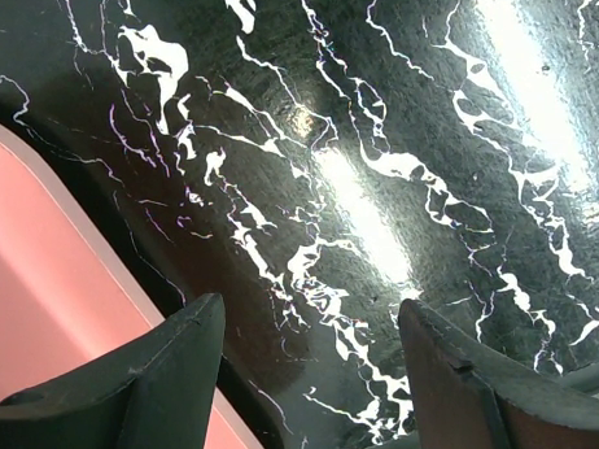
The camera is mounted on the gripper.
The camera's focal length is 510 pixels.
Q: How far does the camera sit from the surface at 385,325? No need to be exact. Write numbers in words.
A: Thirty-two centimetres.
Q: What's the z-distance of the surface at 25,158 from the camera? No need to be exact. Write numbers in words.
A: Twenty-eight centimetres.
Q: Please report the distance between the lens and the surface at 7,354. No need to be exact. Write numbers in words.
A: Thirty-three centimetres.
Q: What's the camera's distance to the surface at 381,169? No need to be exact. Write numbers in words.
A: Twenty-eight centimetres.
